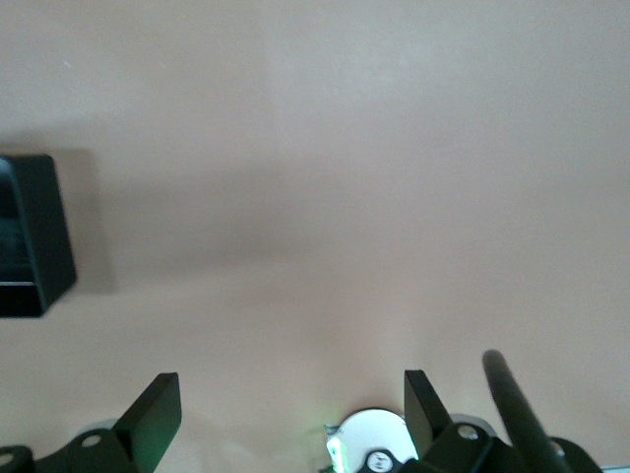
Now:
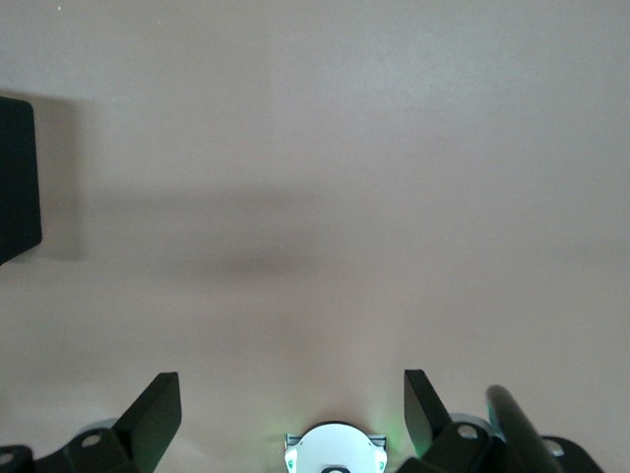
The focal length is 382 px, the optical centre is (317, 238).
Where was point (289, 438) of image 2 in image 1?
[328, 427]
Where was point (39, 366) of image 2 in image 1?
[90, 392]
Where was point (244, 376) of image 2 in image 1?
[280, 377]
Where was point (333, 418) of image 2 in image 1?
[370, 404]
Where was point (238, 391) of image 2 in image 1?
[277, 391]
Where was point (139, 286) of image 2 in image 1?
[173, 308]
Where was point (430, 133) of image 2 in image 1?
[427, 134]
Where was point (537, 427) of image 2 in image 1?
[555, 387]
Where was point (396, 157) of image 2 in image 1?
[398, 160]
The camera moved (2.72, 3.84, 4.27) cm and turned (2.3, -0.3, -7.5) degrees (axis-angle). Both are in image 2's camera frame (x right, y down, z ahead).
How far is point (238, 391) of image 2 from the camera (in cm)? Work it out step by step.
Match in image 1: (277, 391)
Lens distortion: small
Without the rotation = (277, 391) rotated by (-2.3, 0.3, 7.5) degrees = (257, 402)
Disparity in x = 257 - 238 = 19 px
Pixels from centre = 257 - 317 = -60 px
Depth = (focal length * move right - pixels from centre * move ahead) / disparity = (382 * 2.72 - (-60) * 4.27) / 19 = (1039.04 - (-256.2)) / 19 = 1295.24 / 19 = 68.2 cm
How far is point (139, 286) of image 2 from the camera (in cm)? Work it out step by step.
Match in image 1: (173, 308)
Lens distortion: small
Without the rotation = (173, 308) rotated by (-2.3, 0.3, 7.5) degrees = (165, 304)
Disparity in x = 165 - 139 = 26 px
Pixels from centre = 165 - 317 = -152 px
Depth = (focal length * move right - pixels from centre * move ahead) / disparity = (382 * 2.72 - (-152) * 4.27) / 26 = (1039.04 - (-649.04)) / 26 = 1688.08 / 26 = 64.9 cm
